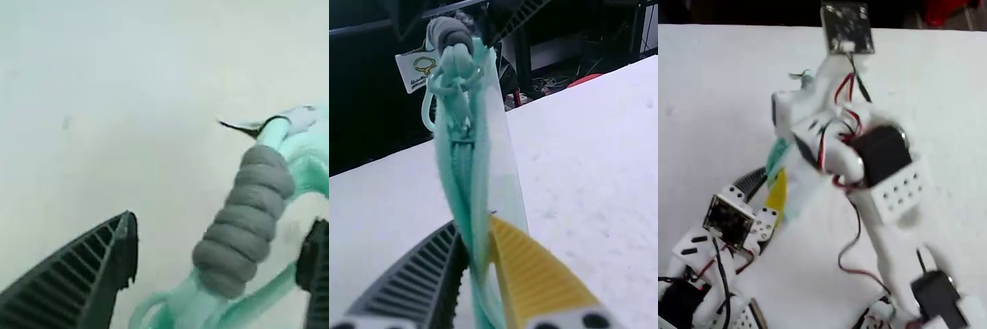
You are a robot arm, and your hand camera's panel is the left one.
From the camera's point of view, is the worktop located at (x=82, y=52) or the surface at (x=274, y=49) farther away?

the worktop located at (x=82, y=52)

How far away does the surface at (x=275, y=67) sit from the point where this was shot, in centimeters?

~39.4 cm

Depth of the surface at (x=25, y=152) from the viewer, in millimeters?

~447 mm

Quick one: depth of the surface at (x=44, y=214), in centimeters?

~41.2 cm

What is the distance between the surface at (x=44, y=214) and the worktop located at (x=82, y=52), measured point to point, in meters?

~0.169 m

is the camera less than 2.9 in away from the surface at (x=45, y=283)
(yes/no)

no

